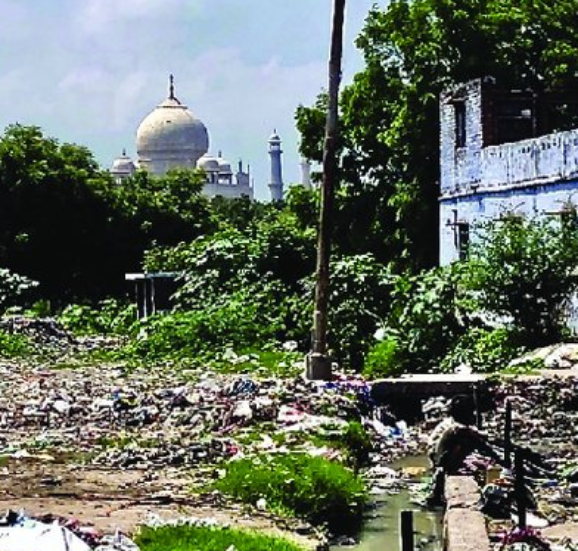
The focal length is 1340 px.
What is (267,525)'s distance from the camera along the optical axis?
946cm

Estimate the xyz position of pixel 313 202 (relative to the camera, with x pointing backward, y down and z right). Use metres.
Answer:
(-32.03, -1.73, 0.58)

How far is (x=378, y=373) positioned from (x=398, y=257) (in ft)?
40.0

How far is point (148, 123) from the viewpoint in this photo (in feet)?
239

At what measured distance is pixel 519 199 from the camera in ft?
77.9

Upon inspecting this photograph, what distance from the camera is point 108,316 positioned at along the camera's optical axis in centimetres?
2983

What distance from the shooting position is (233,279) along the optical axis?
25.6 meters

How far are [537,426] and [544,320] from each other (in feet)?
16.8

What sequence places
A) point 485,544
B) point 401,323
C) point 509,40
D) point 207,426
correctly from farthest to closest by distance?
point 509,40 > point 401,323 > point 207,426 > point 485,544

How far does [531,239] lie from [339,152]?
12958 mm

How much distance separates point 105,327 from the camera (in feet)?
95.5

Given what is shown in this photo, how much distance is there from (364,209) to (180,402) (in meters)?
17.4

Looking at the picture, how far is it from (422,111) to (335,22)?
12343 mm

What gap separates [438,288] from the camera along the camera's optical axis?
65.7 feet

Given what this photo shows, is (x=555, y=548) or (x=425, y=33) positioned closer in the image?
(x=555, y=548)

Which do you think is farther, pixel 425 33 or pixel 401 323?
pixel 425 33

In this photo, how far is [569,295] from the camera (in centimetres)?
2024

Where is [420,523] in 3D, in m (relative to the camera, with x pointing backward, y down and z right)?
(-10.58, 1.97, 1.04)

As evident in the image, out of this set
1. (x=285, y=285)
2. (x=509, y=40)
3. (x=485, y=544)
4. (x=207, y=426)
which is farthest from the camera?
(x=509, y=40)

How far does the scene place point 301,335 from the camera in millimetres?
23185

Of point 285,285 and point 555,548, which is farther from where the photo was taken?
point 285,285

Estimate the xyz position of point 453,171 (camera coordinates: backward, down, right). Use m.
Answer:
(-27.23, -2.10, 3.32)

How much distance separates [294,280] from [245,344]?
2.99 meters
